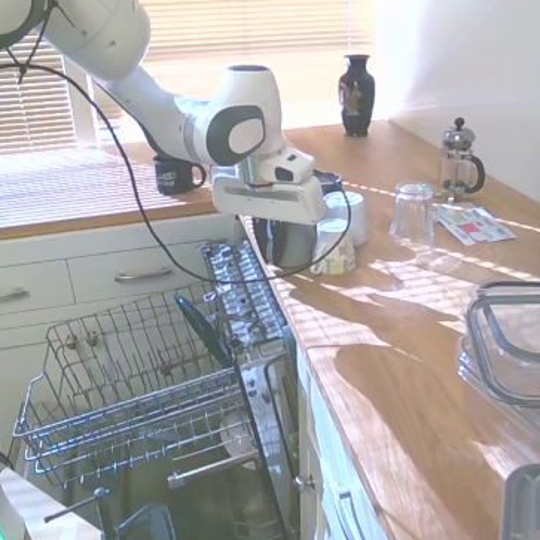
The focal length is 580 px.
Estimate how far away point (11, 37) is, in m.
0.52
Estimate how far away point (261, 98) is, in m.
0.86
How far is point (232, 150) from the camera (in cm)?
82.4
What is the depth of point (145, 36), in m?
0.68
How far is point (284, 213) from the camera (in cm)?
95.3
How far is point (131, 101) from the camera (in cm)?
82.4
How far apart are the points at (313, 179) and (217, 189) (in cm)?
17.6
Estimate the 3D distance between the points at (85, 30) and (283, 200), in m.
0.43
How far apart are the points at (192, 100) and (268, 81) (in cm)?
11.7
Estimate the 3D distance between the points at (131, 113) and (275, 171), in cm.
23.4
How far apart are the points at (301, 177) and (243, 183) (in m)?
0.12
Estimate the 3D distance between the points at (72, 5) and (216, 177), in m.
0.43
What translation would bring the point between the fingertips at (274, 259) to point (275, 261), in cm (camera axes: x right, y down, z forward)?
0.2, 0.2, -1.5
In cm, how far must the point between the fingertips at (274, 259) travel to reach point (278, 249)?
3.2
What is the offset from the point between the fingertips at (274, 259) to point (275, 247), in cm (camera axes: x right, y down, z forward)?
0.2, -2.3, -3.0
